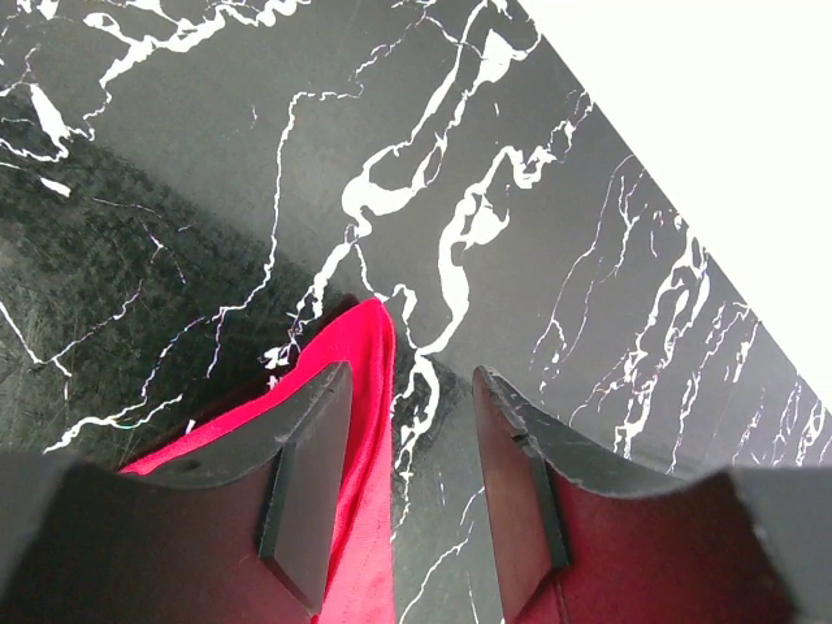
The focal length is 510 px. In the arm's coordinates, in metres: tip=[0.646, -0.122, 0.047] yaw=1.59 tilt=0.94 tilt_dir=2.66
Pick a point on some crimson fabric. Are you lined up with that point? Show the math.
Crimson fabric: pixel (359, 338)
Spot straight below the gripper: (378, 371)
Error right in the picture ≈ -0.006 m
Error up in the picture ≈ 0.011 m
Picture right, in the arm's axes = (cos(yaw), sin(yaw)) = (cos(1.59), sin(1.59)) = (-0.019, 1.000)
Picture up, in the arm's axes = (-sin(yaw), cos(yaw)) = (-1.000, -0.019)
Move = error right × picture right + error up × picture up = -0.006 × (-0.019, 1.000) + 0.011 × (-1.000, -0.019) = (-0.011, -0.006) m
Target = tip + move = (0.646, -0.122) + (-0.011, -0.006) = (0.635, -0.128) m
Distance to move = √((-0.011)² + (-0.006)²) = 0.013 m
Lined up (within 0.02 m)? 0.013 < 0.02, so yes
